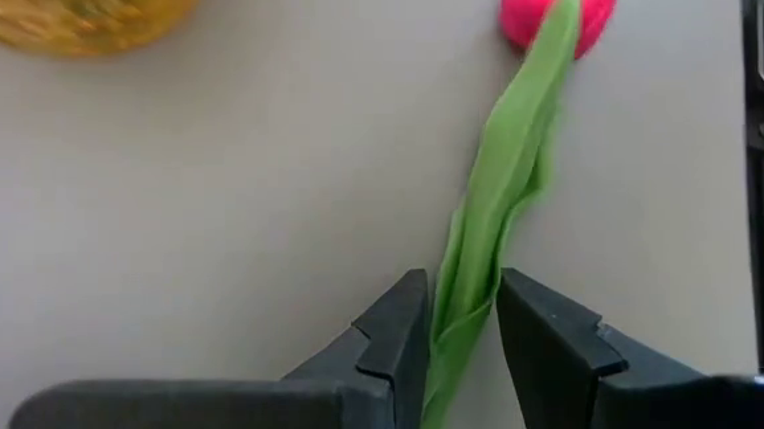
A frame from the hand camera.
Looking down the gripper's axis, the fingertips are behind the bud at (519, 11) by 3.3cm.
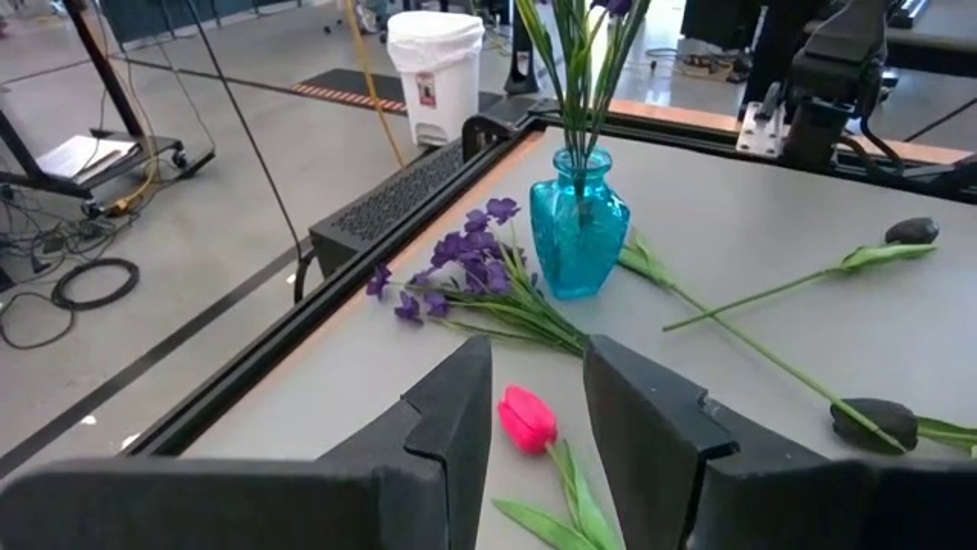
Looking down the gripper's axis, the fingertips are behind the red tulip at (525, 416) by 17.5cm.
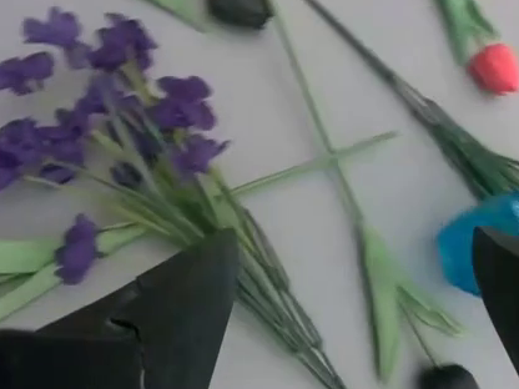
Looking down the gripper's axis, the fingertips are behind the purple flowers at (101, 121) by 11.3cm.
